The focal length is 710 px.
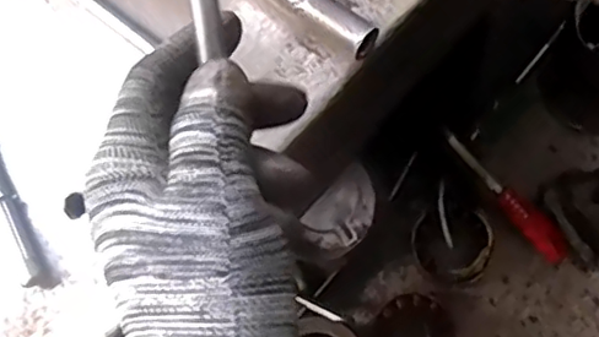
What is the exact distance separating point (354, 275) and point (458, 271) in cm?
11.9

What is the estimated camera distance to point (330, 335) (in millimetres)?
652

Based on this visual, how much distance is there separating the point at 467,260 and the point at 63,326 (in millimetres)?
475

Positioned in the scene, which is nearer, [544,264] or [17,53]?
[17,53]

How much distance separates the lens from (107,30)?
16.09 inches

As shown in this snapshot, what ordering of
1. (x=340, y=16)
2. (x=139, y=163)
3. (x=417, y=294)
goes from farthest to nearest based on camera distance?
(x=417, y=294) > (x=340, y=16) > (x=139, y=163)

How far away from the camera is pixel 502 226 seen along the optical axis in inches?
30.69

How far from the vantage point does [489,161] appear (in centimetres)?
80.6

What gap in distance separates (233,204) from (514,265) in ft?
1.987

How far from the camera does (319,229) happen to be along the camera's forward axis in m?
0.802

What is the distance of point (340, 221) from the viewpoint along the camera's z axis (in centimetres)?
77.9

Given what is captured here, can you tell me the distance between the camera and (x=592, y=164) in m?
0.799

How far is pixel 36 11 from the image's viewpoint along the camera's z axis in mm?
428

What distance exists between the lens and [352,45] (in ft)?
1.241

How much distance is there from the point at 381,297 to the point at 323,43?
444 millimetres

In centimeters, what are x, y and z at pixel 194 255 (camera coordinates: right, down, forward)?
(-3.3, 2.8, 23.1)

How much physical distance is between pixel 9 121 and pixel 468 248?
0.488m

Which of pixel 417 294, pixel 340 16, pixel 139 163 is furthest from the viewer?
pixel 417 294

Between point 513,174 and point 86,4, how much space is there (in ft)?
1.790

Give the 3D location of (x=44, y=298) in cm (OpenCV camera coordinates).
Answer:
(-12.8, 6.5, 37.4)

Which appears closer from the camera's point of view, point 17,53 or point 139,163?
point 139,163

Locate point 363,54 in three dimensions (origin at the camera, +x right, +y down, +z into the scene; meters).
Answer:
(0.035, -0.062, 0.385)
